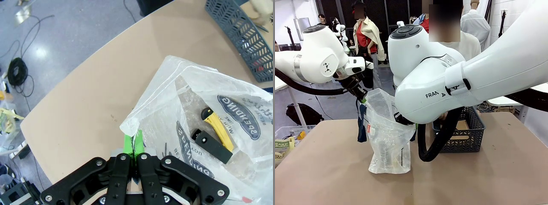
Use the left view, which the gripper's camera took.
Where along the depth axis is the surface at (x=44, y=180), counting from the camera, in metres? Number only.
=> 1.451
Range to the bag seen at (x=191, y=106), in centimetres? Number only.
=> 34.6
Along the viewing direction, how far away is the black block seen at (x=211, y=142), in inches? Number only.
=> 11.6
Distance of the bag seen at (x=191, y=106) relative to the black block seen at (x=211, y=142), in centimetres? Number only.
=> 9.7
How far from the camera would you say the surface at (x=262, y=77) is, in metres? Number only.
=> 0.298
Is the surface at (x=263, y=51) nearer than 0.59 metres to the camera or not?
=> Yes
